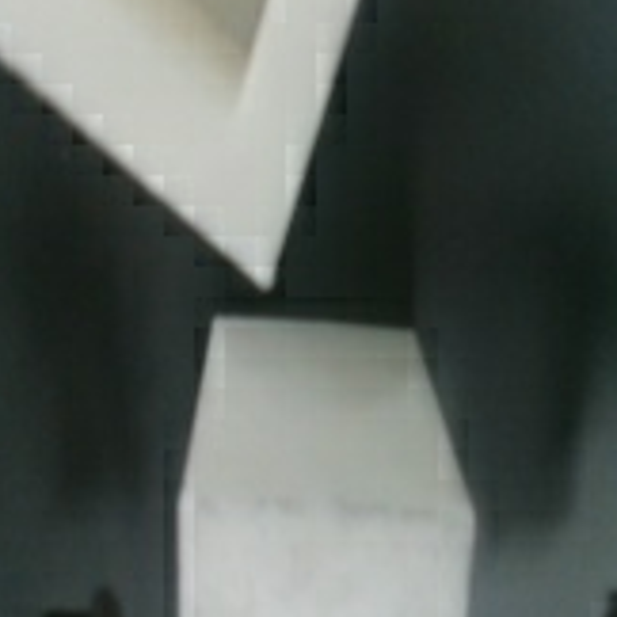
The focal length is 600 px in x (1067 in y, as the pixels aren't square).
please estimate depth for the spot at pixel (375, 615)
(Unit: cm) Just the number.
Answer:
6.1
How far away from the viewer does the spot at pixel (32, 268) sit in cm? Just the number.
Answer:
8.4
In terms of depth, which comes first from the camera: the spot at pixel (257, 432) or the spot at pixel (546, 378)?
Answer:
spot at pixel (257, 432)
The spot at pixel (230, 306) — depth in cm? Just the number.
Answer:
8.6
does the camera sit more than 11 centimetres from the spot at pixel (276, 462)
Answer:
No
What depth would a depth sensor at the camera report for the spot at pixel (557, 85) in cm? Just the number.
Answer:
8.3
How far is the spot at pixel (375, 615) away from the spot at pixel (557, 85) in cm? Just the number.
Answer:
4.9
